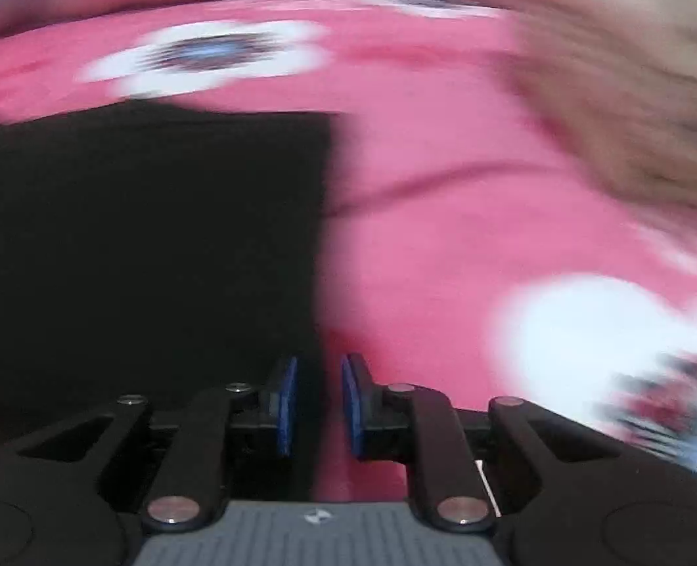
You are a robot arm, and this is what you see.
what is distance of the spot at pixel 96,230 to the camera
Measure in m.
0.164 m

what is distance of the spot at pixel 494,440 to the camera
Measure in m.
0.082 m

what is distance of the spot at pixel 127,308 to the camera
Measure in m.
0.146 m

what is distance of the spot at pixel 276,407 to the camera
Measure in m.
0.096 m

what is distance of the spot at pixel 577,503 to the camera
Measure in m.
0.055 m

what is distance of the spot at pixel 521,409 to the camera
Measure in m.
0.087 m

